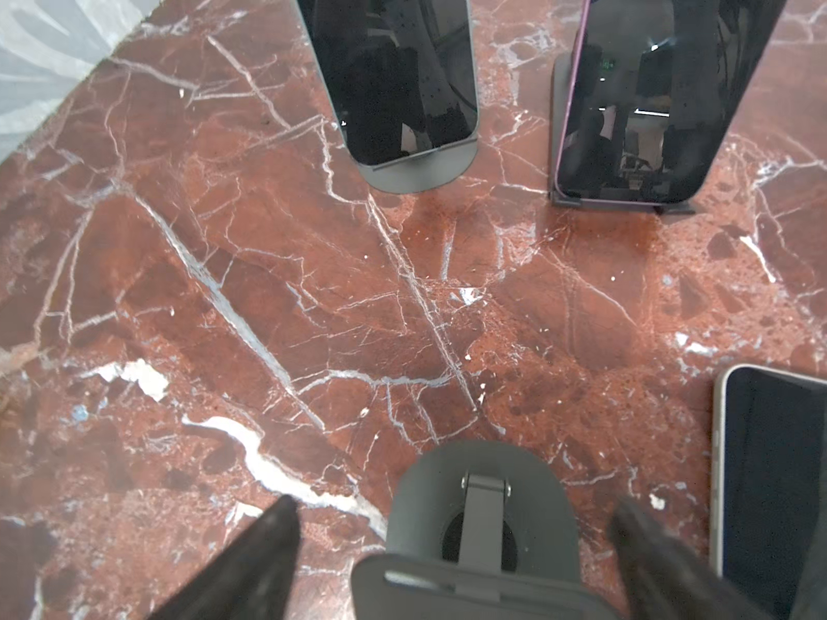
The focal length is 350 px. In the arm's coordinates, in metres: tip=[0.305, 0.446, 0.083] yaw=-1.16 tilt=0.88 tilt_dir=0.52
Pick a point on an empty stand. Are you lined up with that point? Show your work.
Empty stand: pixel (536, 499)
Going straight down, the gripper lands at: (461, 501)
Error right in the picture ≈ 0.030 m
Error up in the picture ≈ 0.000 m
Picture right, in the arm's axes = (cos(yaw), sin(yaw)) = (cos(-1.16), sin(-1.16)) = (0.399, -0.917)
Picture up, in the arm's axes = (-sin(yaw), cos(yaw)) = (0.917, 0.399)
Move = error right × picture right + error up × picture up = 0.030 × (0.399, -0.917) + 0.000 × (0.917, 0.399) = (0.012, -0.028) m
New position = tip + move = (0.305, 0.446) + (0.012, -0.028) = (0.317, 0.418) m
Distance to move = √(0.012² + (-0.028)²) = 0.030 m
Lined up (within 0.02 m)? 0.030 ≥ 0.02, so no
